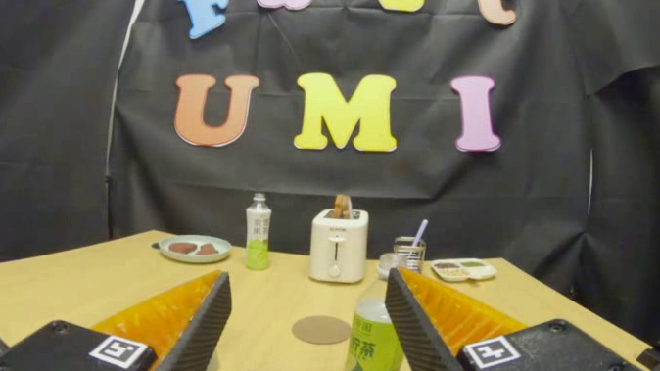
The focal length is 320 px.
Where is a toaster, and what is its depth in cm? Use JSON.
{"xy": [337, 244], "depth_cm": 64.6}
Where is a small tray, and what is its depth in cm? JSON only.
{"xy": [464, 270], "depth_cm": 63.7}
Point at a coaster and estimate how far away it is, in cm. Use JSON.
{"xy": [322, 330], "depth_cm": 41.5}
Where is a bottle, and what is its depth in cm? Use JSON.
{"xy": [372, 347], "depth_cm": 22.4}
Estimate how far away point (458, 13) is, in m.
0.982
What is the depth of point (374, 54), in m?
1.012
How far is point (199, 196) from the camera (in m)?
0.997
